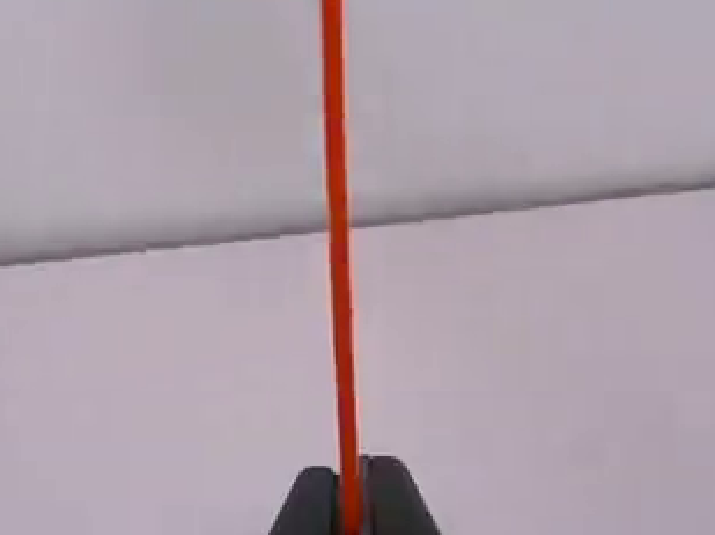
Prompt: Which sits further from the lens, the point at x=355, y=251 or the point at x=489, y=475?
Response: point at x=355, y=251

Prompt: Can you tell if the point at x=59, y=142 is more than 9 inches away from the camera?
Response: Yes

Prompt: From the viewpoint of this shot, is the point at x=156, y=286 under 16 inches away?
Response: No

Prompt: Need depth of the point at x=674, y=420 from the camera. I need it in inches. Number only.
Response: 23.6

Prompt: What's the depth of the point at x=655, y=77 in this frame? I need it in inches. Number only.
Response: 25.1

